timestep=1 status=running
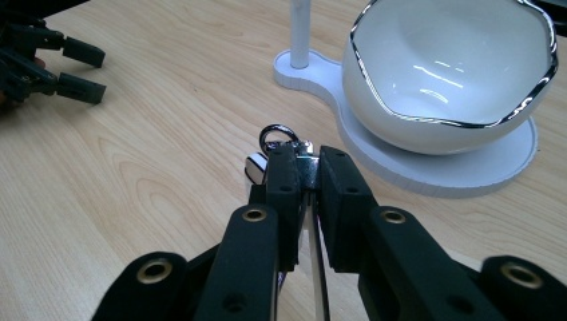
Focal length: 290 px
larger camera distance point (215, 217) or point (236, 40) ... point (236, 40)
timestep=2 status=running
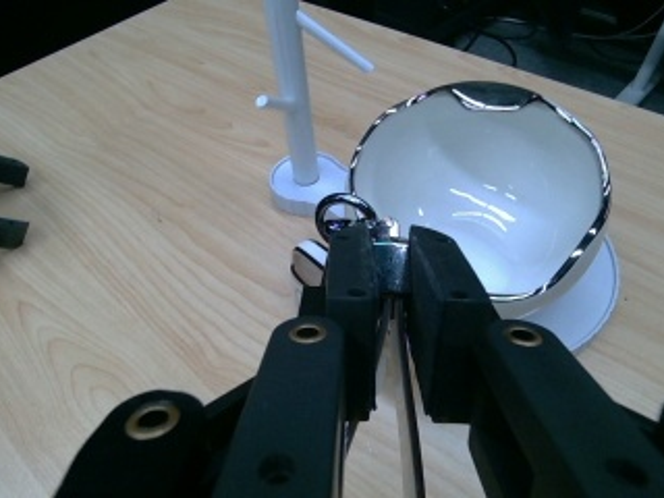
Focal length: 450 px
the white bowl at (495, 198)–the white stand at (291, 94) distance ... 0.145m
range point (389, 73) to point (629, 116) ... 0.229m
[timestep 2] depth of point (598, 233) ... 0.202m
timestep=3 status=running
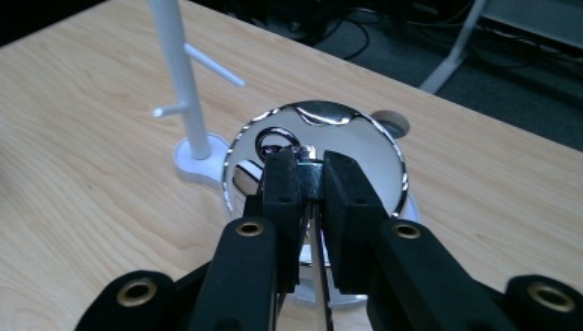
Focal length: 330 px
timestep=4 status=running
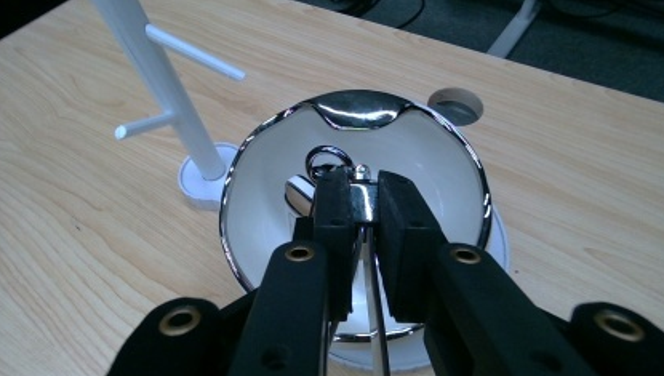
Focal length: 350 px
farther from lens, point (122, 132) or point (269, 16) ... point (269, 16)
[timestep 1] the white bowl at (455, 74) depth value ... 0.247m
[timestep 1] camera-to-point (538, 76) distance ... 0.187m
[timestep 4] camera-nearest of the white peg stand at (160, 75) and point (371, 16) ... the white peg stand at (160, 75)
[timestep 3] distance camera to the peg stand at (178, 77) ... 0.263m
